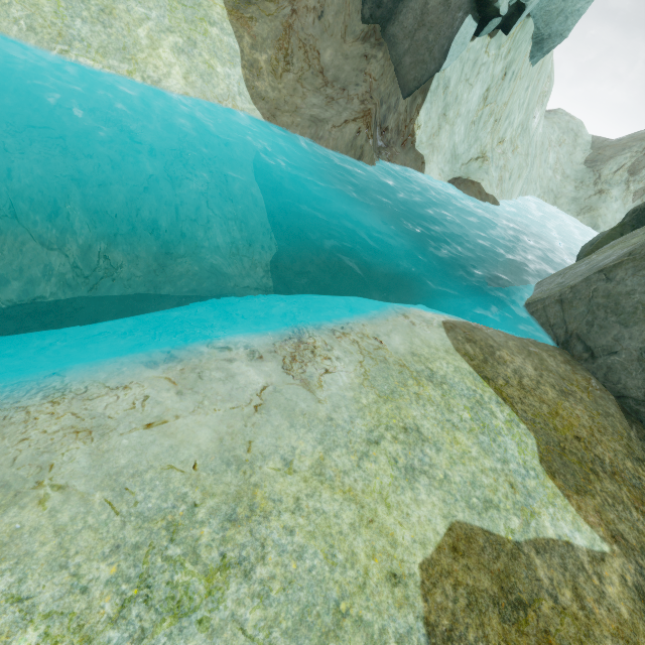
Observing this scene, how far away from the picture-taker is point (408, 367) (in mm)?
6742

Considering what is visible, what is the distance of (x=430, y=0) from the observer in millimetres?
15172

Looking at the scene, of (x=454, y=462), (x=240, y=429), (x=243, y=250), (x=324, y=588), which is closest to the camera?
(x=324, y=588)

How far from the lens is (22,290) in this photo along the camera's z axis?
1134 centimetres

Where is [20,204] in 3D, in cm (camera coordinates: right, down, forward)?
(-990, -388, 1058)

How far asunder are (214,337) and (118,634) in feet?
12.9

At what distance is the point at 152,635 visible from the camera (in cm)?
284

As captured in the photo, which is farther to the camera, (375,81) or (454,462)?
(375,81)

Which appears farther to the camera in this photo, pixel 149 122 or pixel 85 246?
pixel 149 122

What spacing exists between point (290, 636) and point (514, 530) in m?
3.76

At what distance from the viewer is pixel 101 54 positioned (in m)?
11.9

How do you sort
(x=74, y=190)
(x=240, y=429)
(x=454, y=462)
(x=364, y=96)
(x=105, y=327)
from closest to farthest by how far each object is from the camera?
(x=240, y=429), (x=454, y=462), (x=105, y=327), (x=74, y=190), (x=364, y=96)

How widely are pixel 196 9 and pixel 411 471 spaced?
19773 mm

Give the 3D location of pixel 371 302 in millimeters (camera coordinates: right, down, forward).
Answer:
(1308, -526, 8633)

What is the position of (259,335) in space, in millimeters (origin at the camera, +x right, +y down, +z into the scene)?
(-1205, 241, 6168)

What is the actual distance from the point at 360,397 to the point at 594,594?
14.5 ft

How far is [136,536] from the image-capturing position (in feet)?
10.6

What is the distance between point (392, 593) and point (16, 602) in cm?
364

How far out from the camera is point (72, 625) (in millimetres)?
2693

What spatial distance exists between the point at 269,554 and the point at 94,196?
12963 mm

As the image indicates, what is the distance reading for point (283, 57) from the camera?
16.3m

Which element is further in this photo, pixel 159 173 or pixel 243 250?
pixel 243 250

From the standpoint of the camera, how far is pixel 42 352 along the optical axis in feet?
16.2
